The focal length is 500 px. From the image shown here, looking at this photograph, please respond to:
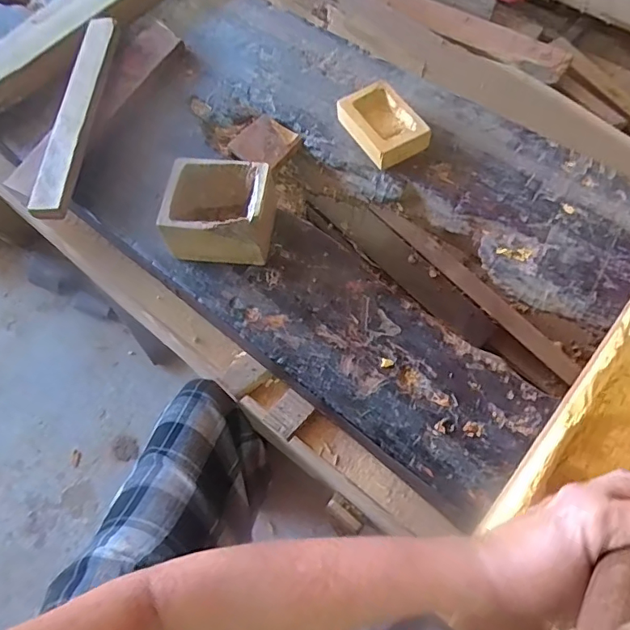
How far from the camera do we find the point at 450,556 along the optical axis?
317 mm

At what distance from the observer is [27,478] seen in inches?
43.30

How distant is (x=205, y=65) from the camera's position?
0.646 m

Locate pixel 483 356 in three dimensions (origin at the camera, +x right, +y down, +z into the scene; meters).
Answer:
(0.155, 0.038, 0.464)

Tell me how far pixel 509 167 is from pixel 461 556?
41.2cm

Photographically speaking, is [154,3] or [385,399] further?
[154,3]

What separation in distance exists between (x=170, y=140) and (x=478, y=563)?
52.2 centimetres

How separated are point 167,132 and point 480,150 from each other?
36.4 centimetres

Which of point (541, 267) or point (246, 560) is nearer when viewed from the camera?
point (246, 560)

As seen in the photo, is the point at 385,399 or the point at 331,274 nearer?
the point at 385,399

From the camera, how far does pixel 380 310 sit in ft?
1.584

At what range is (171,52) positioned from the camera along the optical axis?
644 mm

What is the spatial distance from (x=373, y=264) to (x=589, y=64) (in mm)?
635

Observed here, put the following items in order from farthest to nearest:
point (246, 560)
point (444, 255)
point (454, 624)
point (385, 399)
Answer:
point (444, 255) > point (385, 399) > point (454, 624) > point (246, 560)

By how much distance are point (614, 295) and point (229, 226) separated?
37.1 cm

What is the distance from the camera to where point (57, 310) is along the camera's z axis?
1.293 meters

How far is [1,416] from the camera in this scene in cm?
115.9

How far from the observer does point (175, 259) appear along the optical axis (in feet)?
1.685

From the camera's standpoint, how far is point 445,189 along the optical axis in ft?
1.785

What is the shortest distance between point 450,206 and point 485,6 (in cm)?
71.9

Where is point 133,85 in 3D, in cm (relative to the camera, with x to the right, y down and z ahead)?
(-22.6, -28.7, 61.9)

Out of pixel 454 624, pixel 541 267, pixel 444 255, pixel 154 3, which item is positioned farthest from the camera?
pixel 444 255

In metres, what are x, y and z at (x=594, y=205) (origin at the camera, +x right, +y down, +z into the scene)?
(0.293, -0.114, 0.527)
